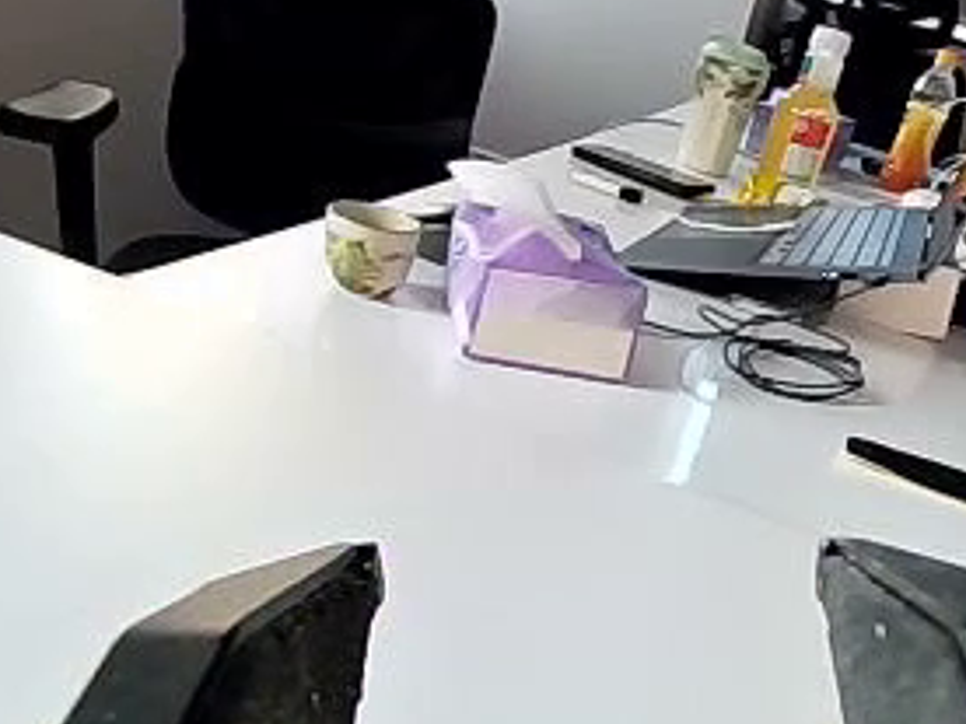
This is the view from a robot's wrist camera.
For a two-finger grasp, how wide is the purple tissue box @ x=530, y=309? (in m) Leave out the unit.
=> 0.064
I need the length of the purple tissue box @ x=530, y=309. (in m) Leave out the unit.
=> 0.108
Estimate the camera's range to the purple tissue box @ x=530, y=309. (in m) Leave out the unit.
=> 0.571
